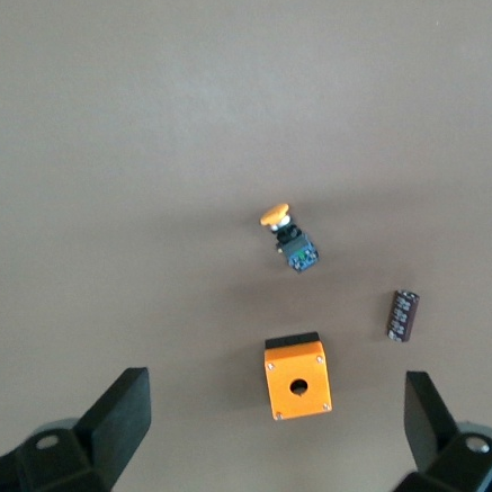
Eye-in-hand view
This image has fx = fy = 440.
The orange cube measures seven centimetres across.
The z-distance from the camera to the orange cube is fifty-two centimetres.
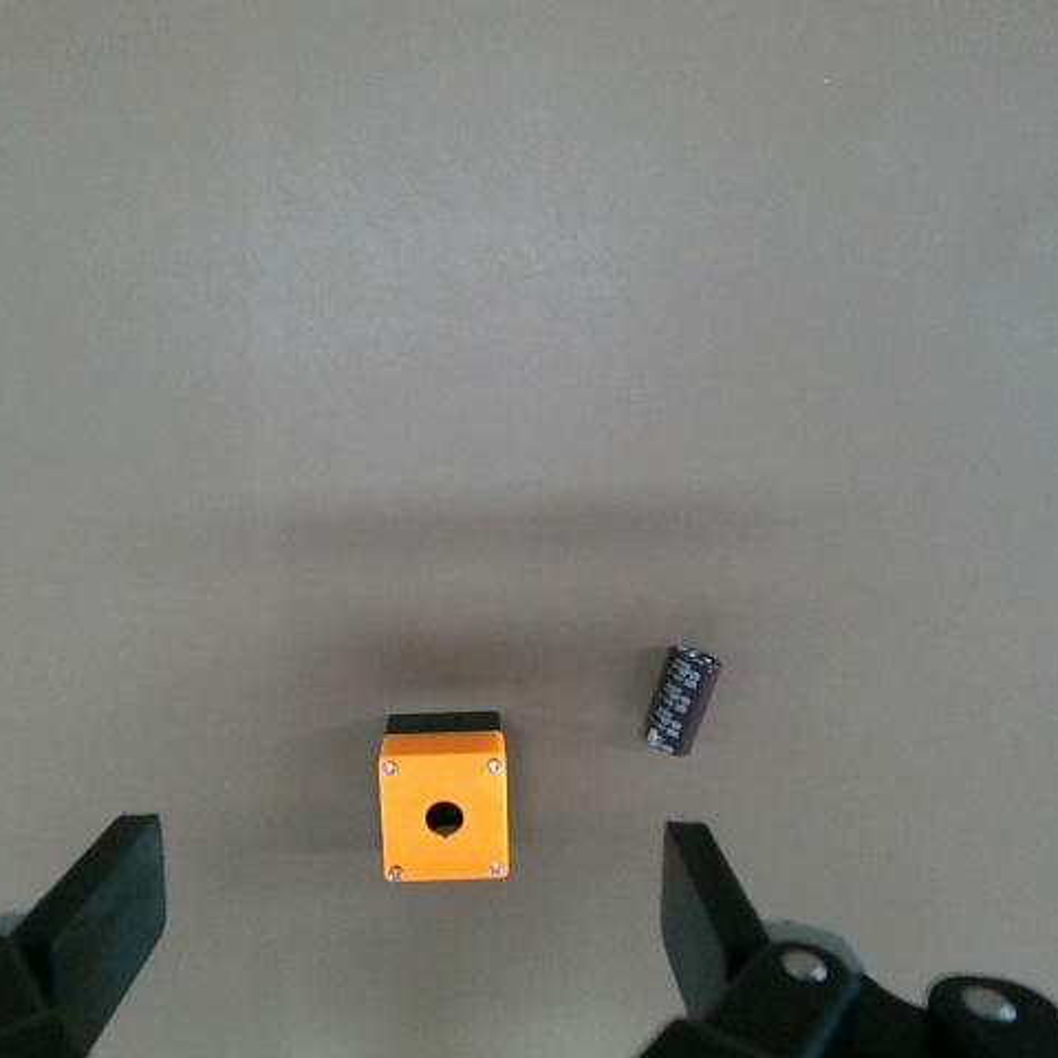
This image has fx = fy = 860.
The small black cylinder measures three centimetres across.
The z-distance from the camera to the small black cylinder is fifty-one centimetres.
